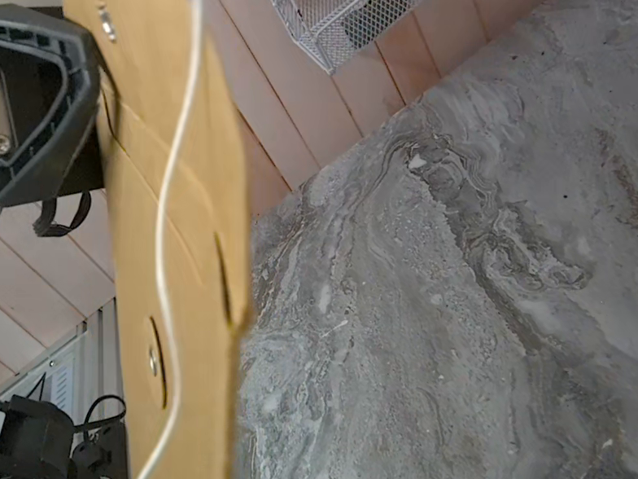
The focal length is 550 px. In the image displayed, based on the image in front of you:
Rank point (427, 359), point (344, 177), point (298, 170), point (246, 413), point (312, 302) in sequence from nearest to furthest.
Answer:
point (427, 359), point (246, 413), point (312, 302), point (344, 177), point (298, 170)

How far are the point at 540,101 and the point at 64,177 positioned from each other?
0.534 m

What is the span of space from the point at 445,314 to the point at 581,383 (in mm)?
112

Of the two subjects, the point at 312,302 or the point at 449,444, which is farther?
the point at 312,302

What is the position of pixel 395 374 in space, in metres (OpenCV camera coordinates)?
(0.058, 0.103, 0.476)

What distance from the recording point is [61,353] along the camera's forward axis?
0.740 metres

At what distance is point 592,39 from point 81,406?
2.268 ft

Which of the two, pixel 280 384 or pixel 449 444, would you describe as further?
pixel 280 384

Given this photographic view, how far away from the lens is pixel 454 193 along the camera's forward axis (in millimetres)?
576

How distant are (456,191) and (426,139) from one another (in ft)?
0.321

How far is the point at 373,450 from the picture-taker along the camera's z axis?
44.3 cm

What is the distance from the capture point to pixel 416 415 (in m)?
0.445

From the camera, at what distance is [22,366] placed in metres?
0.769

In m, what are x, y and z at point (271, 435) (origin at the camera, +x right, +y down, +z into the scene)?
(-0.047, 0.163, 0.494)

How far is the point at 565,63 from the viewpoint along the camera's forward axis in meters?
0.616

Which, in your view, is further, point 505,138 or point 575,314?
point 505,138

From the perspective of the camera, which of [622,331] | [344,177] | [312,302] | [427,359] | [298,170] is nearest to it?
[622,331]

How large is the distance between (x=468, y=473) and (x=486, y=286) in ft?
0.484

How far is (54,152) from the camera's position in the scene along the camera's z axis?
0.534 feet

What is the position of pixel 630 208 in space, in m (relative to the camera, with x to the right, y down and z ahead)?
(0.234, -0.023, 0.476)

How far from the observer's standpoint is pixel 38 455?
0.418m

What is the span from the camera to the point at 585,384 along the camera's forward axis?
407mm

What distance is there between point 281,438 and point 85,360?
1.166 ft
